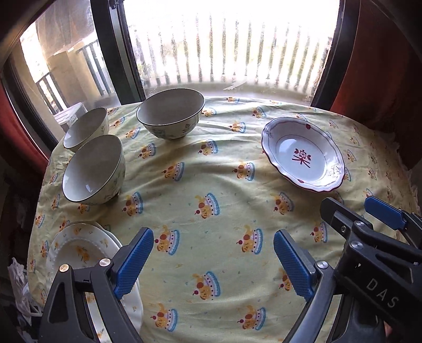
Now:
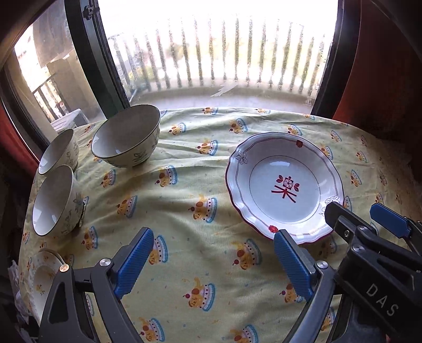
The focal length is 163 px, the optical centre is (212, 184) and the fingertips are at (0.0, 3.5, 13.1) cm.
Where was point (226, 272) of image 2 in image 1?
[269, 217]
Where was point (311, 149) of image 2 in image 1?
[317, 131]
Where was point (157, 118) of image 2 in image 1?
[201, 98]
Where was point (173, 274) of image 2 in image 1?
[226, 224]
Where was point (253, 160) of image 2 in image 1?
[276, 136]
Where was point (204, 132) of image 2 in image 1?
[232, 116]
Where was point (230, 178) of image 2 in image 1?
[265, 146]
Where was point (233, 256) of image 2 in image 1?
[273, 204]
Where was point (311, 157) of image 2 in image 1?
[317, 137]
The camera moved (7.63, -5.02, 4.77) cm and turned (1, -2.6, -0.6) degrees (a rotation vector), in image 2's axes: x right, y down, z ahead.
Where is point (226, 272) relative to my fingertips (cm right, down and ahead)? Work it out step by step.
Match in image 1: (269, 217)
Lens distortion: large, but it has little effect on this depth
Without the rotation = (269, 217) rotated by (-1, 2.6, 0.6) degrees = (277, 221)
Parallax in x = 277 − 226 = 51 px
Pixels from centre = 277 − 212 = 65 px
Depth = (focal length × move right − pixels from centre × move ahead) / parallax = (163 × 7.63 − 65 × 4.77) / 51 = (1243.69 − 310.05) / 51 = 933.64 / 51 = 18.3 cm
Right of the camera ≈ 1.7 cm
Down from the camera ≈ 11.1 cm
From the fingertips = (right, down, depth) − fingertips = (1.7, 11.1, 18.3) − (0.0, 3.5, 13.1) = (1.7, 7.6, 5.2) cm
Between the fingers? no
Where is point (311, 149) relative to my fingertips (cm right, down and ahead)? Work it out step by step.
Match in image 1: (317, 131)
Lens distortion: too large to triangulate
Estimated depth ≈ 22.4 cm
Right of the camera ≈ 15.9 cm
Down from the camera ≈ -5.6 cm
From the fingertips = (right, down, depth) − fingertips = (15.9, -5.6, 22.4) − (0.0, 3.5, 13.1) = (15.9, -9.1, 9.3) cm
Between the fingers? no
